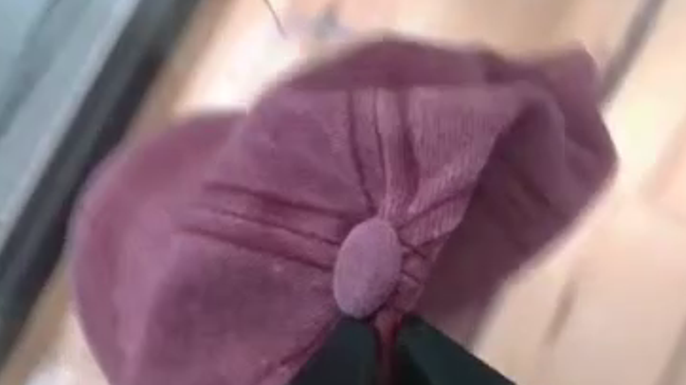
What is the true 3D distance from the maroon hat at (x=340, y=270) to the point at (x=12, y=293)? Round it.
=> Estimated: 8 in.
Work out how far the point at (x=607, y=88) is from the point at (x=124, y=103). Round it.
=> roughly 8 in
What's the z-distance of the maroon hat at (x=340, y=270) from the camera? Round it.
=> I'd say 4 in.
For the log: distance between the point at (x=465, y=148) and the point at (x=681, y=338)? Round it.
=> They're about 6 in apart.
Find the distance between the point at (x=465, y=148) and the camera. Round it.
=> Approximately 4 in.
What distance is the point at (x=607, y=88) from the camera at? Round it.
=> Its depth is about 9 in.
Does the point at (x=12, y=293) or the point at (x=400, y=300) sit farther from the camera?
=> The point at (x=12, y=293) lies farther out.
